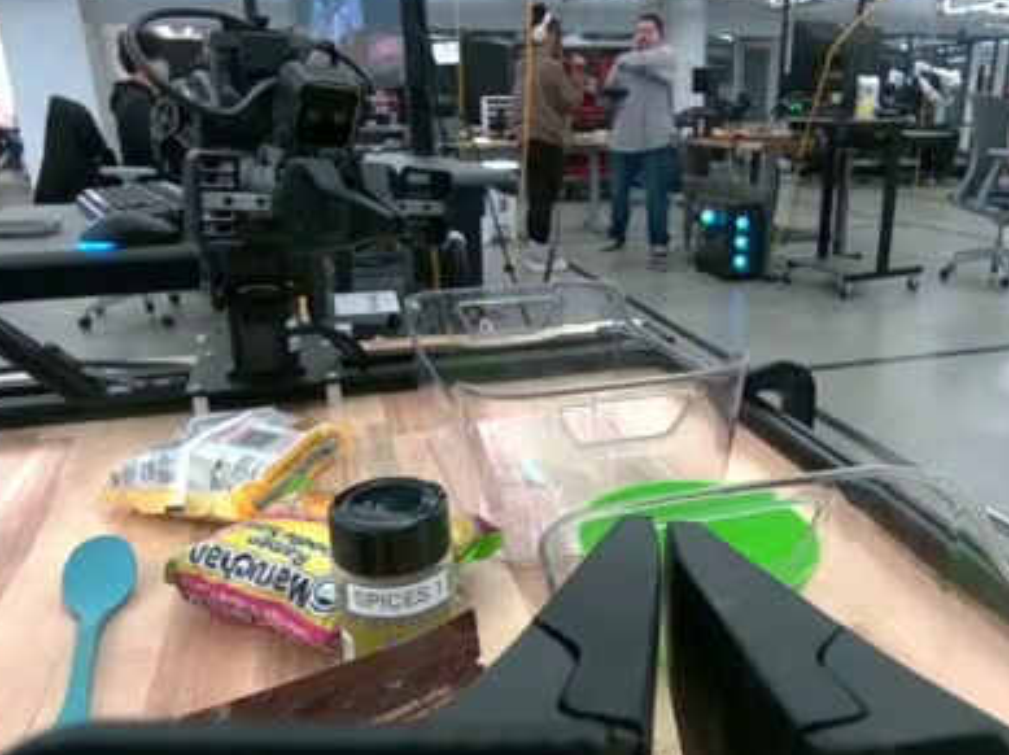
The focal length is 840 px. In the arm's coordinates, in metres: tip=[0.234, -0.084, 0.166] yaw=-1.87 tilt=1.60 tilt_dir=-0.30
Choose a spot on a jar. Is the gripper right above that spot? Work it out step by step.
Jar: pixel (390, 512)
Going straight down, the gripper lands: below the picture
Offset right in the picture ≈ -0.079 m
Offset up in the picture ≈ 0.180 m
Picture right, in the arm's axes = (cos(yaw), sin(yaw)) = (cos(-1.87), sin(-1.87)) = (-0.295, -0.956)
Picture up, in the arm's axes = (-sin(yaw), cos(yaw)) = (0.956, -0.295)
Move = offset right × picture right + offset up × picture up = -0.079 × (-0.295, -0.956) + 0.180 × (0.956, -0.295) = (0.195, 0.022) m
New position = tip + move = (0.234, -0.084) + (0.195, 0.022) = (0.429, -0.062) m
Length of the move = √(0.195² + 0.022²) = 0.196 m
Lined up (within 0.02 m)? 0.196 ≥ 0.02, so no
